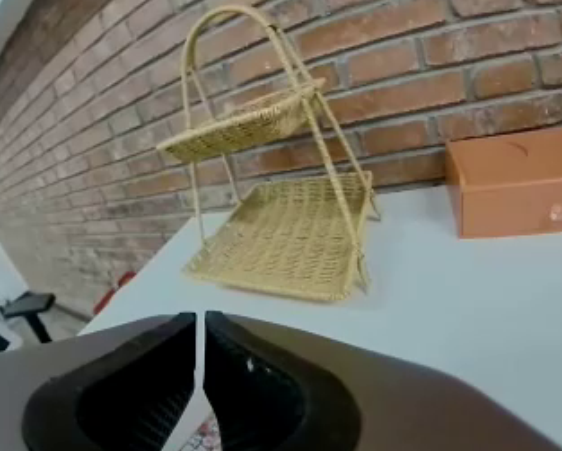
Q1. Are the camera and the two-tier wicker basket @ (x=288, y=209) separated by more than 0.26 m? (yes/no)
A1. Yes

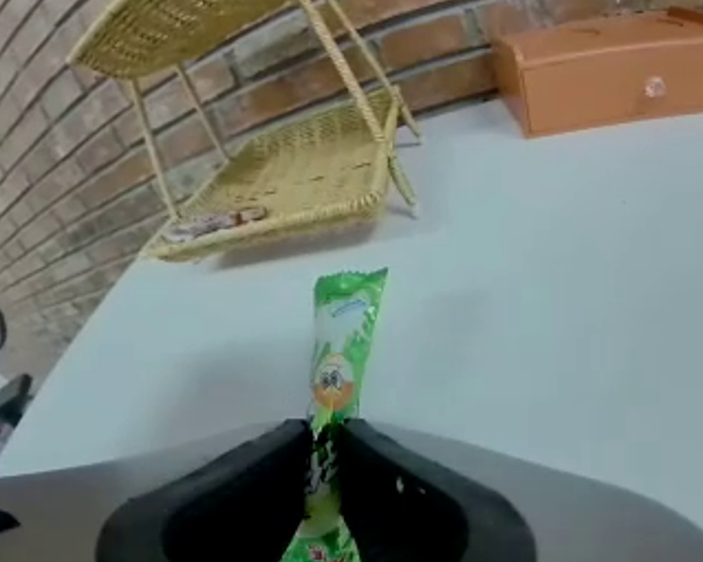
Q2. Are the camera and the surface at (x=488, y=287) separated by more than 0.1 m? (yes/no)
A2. Yes

